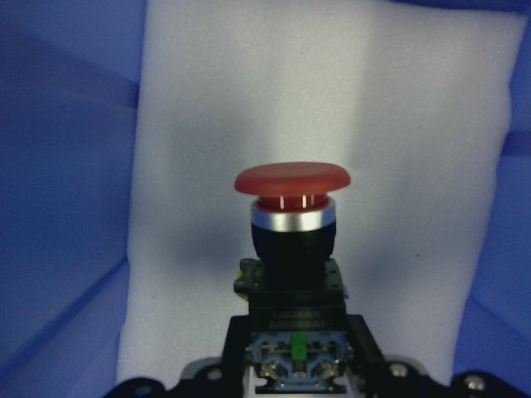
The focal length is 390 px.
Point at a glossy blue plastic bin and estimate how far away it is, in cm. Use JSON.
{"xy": [70, 58], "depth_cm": 12.0}
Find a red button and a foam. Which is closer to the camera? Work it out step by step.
Red button: pixel (294, 186), depth: about 13.1 cm
Foam: pixel (390, 91), depth: about 17.9 cm
Comparison: 13.1 < 17.9
Closer: red button
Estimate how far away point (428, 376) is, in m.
0.109
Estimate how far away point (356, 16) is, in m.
0.173
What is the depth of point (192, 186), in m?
0.183
